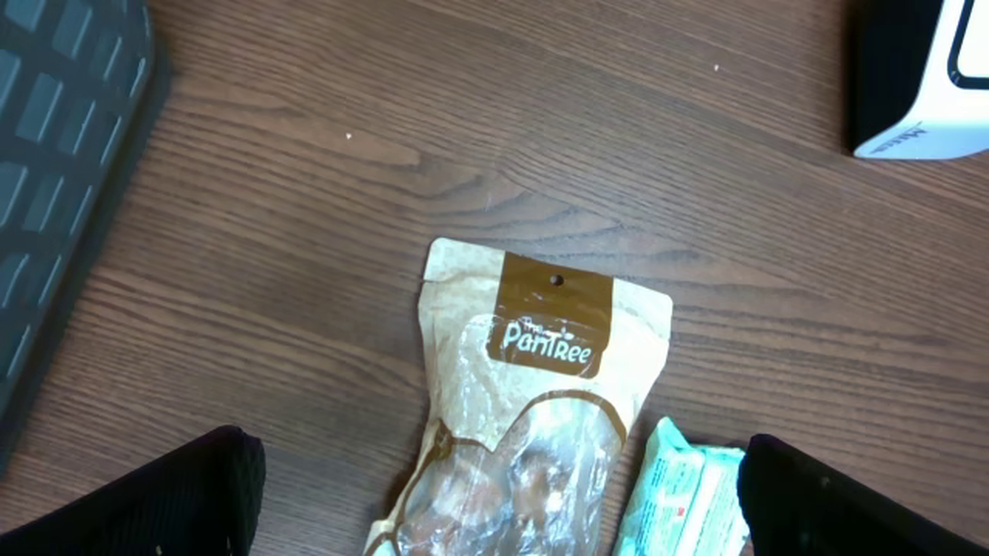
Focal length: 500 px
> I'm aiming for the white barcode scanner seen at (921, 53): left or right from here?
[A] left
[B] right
B
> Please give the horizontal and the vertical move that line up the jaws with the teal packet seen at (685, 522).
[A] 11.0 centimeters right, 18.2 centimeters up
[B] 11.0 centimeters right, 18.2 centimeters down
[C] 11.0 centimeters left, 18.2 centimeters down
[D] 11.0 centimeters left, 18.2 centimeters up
B
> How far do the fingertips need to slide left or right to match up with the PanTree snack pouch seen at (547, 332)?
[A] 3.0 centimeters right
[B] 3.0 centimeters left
A
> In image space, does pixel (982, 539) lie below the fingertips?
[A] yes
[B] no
A
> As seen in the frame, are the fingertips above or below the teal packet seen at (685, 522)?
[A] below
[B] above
B
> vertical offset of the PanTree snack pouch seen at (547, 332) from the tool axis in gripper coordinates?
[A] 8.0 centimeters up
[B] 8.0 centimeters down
B
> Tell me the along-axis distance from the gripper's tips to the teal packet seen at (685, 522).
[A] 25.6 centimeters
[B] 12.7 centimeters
B
